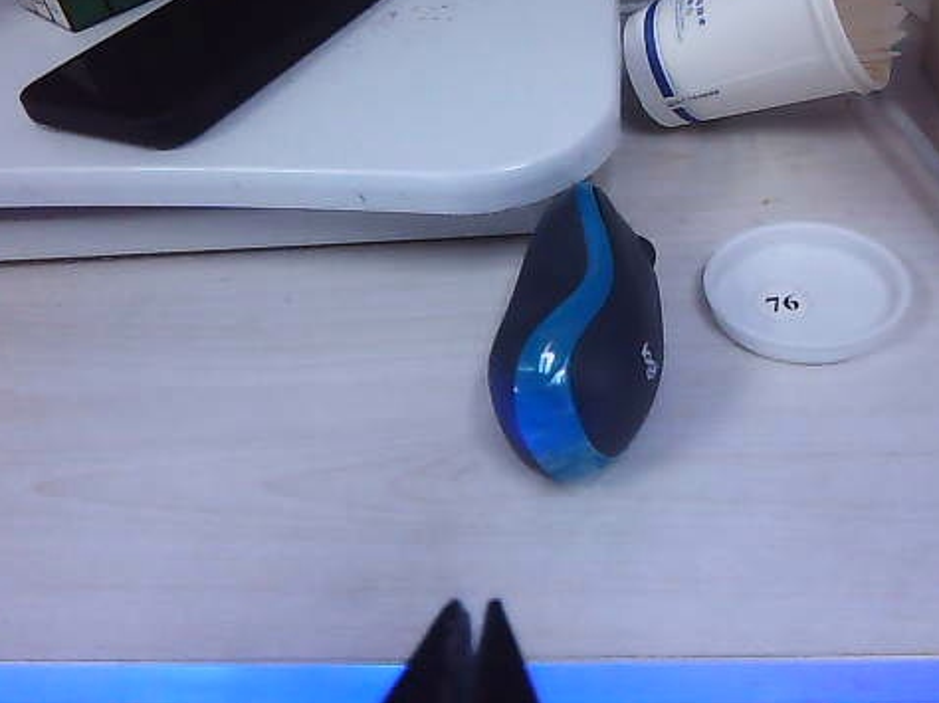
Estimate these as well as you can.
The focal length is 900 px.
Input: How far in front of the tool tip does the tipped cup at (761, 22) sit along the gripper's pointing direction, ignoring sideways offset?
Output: Around 27.4 cm to go.
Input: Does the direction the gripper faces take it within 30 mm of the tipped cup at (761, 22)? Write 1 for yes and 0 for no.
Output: 0
